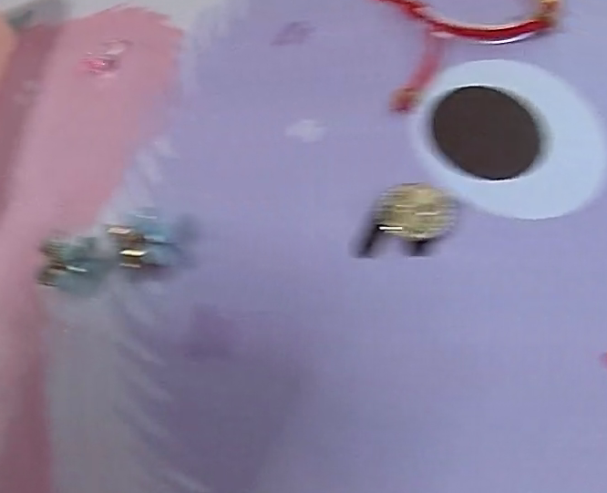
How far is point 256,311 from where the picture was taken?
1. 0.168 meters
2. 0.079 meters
1
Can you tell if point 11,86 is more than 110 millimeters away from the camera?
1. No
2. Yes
2
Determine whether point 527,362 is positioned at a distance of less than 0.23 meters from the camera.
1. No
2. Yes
2
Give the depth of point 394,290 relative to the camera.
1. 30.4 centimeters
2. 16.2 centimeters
2
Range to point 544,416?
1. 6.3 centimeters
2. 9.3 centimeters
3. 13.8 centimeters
3
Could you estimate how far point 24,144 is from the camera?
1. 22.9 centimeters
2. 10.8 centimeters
1
